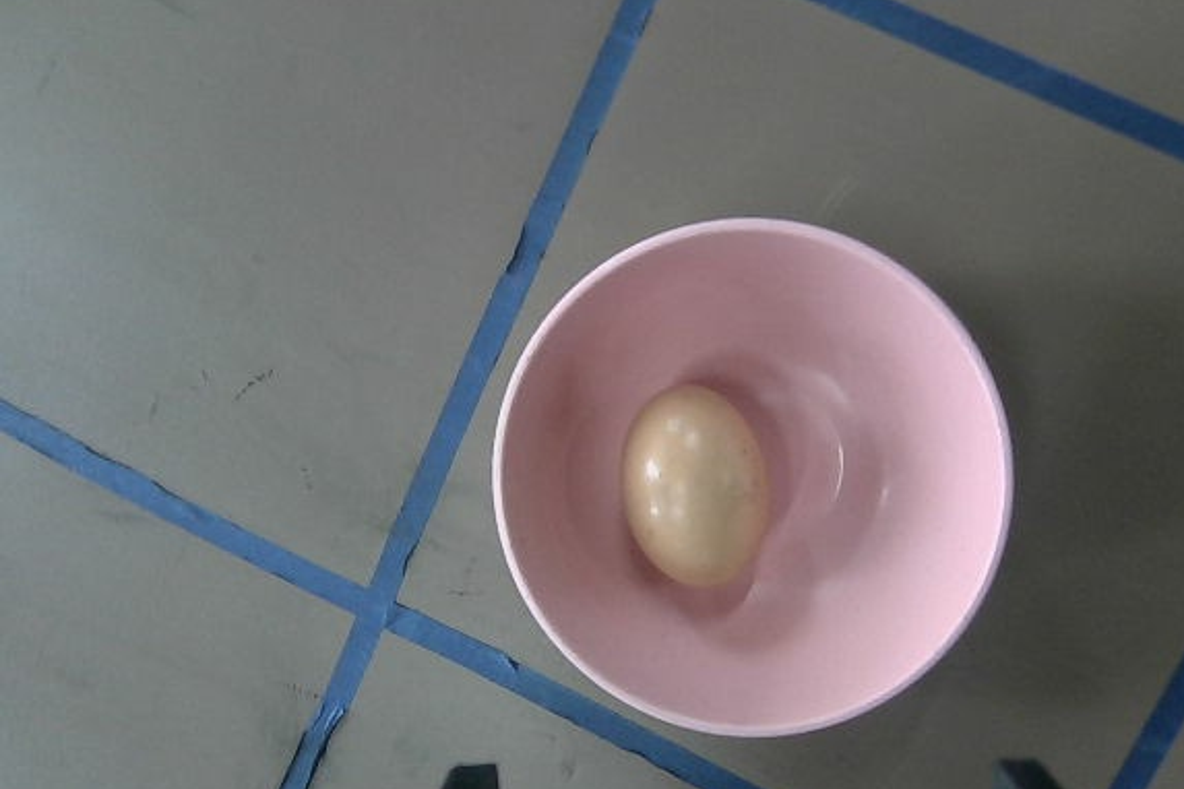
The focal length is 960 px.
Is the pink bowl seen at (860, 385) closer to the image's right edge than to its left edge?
yes
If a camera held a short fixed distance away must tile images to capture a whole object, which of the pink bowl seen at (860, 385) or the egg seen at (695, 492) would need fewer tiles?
the egg
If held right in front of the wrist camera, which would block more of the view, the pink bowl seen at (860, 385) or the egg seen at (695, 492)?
the pink bowl
